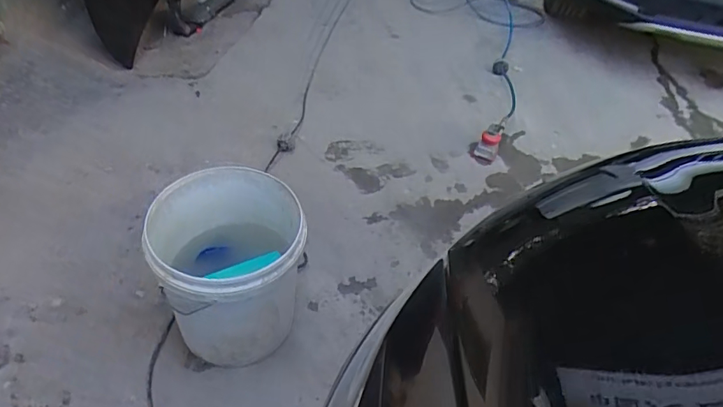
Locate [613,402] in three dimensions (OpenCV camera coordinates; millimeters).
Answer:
(540, 426, 1087)

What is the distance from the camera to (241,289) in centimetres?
94.1

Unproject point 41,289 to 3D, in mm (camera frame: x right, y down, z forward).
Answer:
(-826, 223, 1307)

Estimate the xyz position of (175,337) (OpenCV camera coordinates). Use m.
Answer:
(-0.453, 0.326, 1.235)

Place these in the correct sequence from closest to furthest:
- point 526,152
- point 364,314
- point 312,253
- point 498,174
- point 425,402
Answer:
point 425,402 < point 364,314 < point 312,253 < point 498,174 < point 526,152

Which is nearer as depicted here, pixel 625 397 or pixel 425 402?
pixel 425 402

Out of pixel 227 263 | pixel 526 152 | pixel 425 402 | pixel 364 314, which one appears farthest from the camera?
pixel 526 152

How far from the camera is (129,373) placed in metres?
1.17

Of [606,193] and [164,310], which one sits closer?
[606,193]

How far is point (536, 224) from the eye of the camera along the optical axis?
672 millimetres

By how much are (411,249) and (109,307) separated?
84.6 centimetres

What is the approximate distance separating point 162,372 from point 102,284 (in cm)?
31.4

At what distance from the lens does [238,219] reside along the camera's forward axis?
3.879 ft

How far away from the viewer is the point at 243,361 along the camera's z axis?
1.18m

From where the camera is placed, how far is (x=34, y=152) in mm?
1623

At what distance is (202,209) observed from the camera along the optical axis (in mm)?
1198

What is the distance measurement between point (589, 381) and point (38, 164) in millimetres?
1674

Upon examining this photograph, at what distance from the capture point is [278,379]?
1.17 metres

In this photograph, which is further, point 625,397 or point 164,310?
point 164,310

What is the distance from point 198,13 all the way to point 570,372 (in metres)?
2.20

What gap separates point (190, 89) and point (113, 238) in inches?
33.30

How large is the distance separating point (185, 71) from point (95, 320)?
137.1 cm

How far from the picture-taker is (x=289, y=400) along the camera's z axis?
113.5cm
